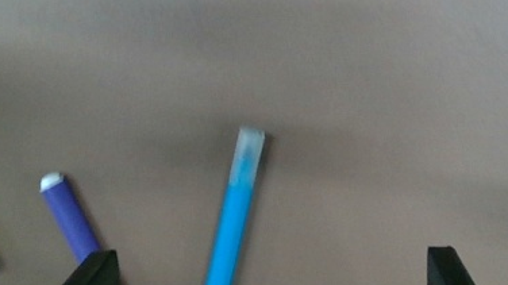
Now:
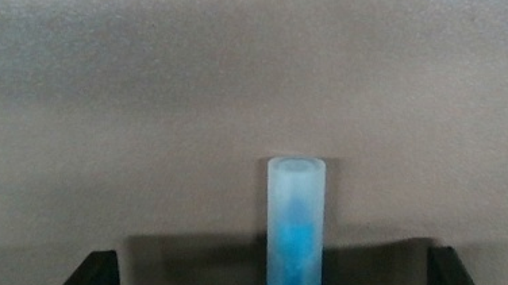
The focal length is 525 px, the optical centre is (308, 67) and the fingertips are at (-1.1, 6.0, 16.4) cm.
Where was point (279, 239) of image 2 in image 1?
[237, 162]
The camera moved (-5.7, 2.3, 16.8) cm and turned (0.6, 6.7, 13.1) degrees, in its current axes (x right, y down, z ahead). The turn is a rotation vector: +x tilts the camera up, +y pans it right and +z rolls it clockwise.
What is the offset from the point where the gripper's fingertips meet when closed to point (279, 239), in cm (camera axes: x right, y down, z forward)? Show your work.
In image 1: (237, 162)
Lens distortion: small
Corrected for the turn = (237, 162) rotated by (-0.6, -6.7, -13.1) degrees = (198, 191)
Shift in x = 198 - 279 = -81 px
Pixels from centre = 198 - 308 = -110 px
Depth = (focal length * move right - pixels from centre * move ahead) / shift = (525 * (-5.7) - (-110) * 16.8) / (-81) = (-2992.5 - (-1848)) / (-81) = -1144.5 / (-81) = 14.1 cm
Right of the camera = (x - centre x) * depth / focal length = (279 - 308) * 14.1 / 525 = -0.8 cm
Down from the camera = (y - centre y) * depth / focal length = (239 - 67) * 14.1 / 525 = 4.6 cm
Offset = (right, down, depth) - fingertips = (-0.8, 4.6, 14.1) - (-1.1, 6.0, 16.4) = (0.3, -1.4, -2.3) cm
Would closing now pinch that exact spot? maybe
